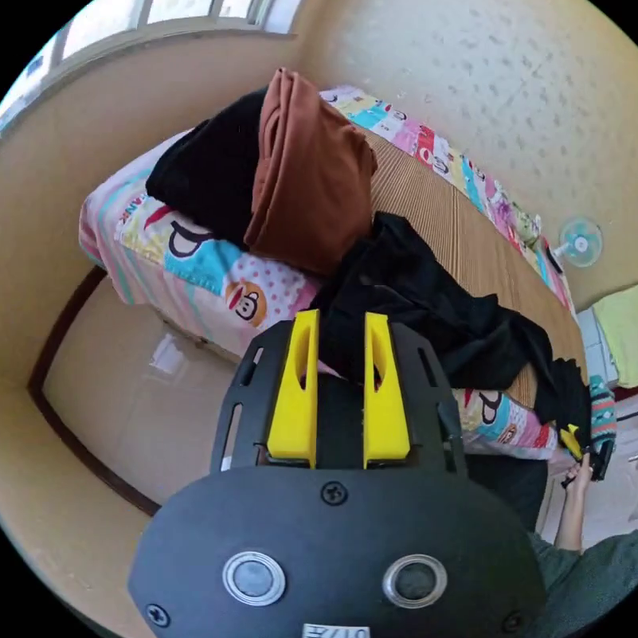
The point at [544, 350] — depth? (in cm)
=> Approximately 44.9 cm.
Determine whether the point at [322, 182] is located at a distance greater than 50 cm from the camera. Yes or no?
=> No.
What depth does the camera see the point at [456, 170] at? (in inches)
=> Approximately 34.5 in.
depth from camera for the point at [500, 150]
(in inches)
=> Approximately 34.4 in.
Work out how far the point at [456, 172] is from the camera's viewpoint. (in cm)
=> Approximately 87.0 cm.
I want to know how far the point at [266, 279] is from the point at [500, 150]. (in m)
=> Approximately 1.686 m.
